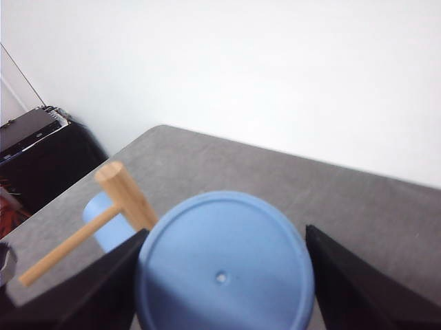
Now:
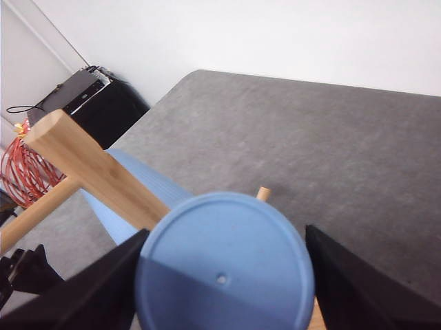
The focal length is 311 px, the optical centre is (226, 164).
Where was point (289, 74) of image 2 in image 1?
[242, 138]
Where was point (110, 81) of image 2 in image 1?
[68, 123]
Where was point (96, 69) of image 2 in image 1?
[53, 109]
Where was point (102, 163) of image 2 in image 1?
[138, 196]
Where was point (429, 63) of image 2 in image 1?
[343, 143]
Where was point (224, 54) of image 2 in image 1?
[189, 115]
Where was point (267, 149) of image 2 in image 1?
hidden
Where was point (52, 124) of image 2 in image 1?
[117, 171]
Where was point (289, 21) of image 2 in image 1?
[245, 99]
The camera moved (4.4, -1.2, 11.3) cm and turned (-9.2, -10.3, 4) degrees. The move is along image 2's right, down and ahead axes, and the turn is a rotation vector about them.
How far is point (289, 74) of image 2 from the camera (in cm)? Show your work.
Same point in image 1: (242, 138)
Lens distortion: small
Without the rotation = (242, 138) rotated by (9.2, 10.3, -4) degrees = (297, 82)
Shift in x = 297 − 289 = 8 px, too small to triangulate
Depth by eye ≈ 69.4 cm
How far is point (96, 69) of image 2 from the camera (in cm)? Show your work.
Same point in image 1: (53, 109)
Lens distortion: small
Without the rotation = (53, 109) rotated by (9.2, 10.3, -4) degrees = (111, 72)
Shift in x = 111 − 96 = 15 px
Pixels from centre = 111 − 226 = -115 px
Depth = (focal length × move right − pixels from centre × move ahead) / shift = (311 × 4.4 − (-115) × 11.3) / 15 = (1368.4 − (-1299.5)) / 15 = 2667.9 / 15 = 177.9 cm
